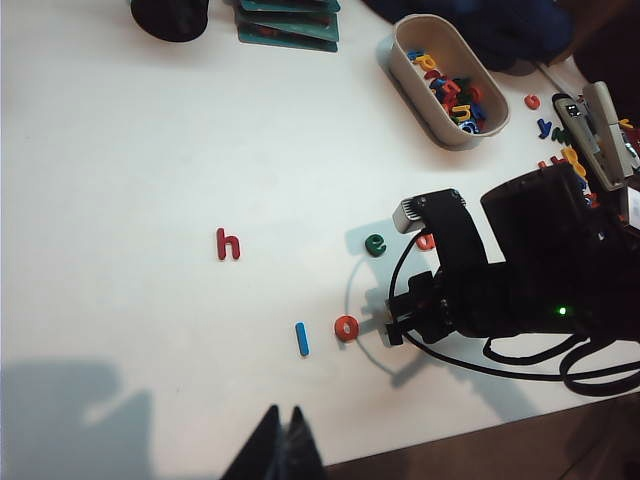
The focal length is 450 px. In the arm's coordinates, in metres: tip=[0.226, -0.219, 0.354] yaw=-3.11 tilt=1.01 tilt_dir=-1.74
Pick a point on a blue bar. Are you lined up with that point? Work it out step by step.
Blue bar: pixel (301, 334)
Spot straight below the gripper: (187, 458)
Offset right in the picture ≈ 0.089 m
Offset up in the picture ≈ 0.110 m
Picture right, in the arm's axes = (cos(yaw), sin(yaw)) = (cos(-3.11), sin(-3.11)) = (-1.000, -0.032)
Picture up, in the arm's axes = (-sin(yaw), cos(yaw)) = (0.032, -1.000)
Move = offset right × picture right + offset up × picture up = 0.089 × (-1.000, -0.032) + 0.110 × (0.032, -1.000) = (-0.085, -0.113) m
New position = tip + move = (0.226, -0.219) + (-0.085, -0.113) = (0.141, -0.332) m
Length of the move = √((-0.085)² + (-0.113)²) = 0.141 m
Lined up (within 0.02 m)? 0.141 ≥ 0.02, so no
